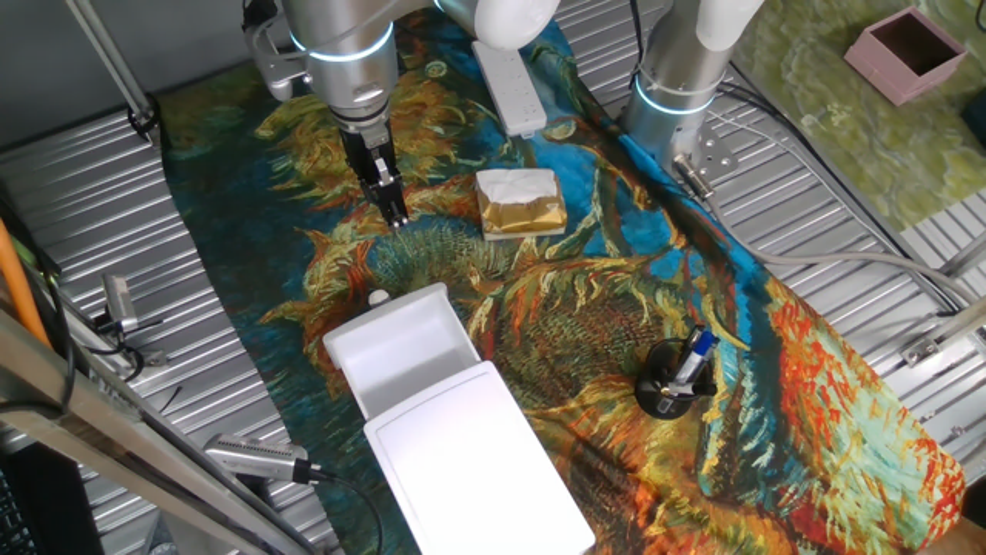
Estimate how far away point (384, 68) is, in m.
0.720
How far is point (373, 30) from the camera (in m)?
0.667
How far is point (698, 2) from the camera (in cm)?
89.3
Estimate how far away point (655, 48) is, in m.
1.015
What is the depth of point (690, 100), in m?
1.055
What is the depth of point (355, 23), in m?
0.646
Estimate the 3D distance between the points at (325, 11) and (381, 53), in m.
0.084
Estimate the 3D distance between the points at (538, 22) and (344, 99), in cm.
21.6
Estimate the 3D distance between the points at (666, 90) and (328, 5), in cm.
58.5
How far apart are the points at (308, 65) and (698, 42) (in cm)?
53.3
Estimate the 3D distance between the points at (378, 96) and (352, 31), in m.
0.097
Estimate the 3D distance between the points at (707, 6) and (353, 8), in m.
0.478
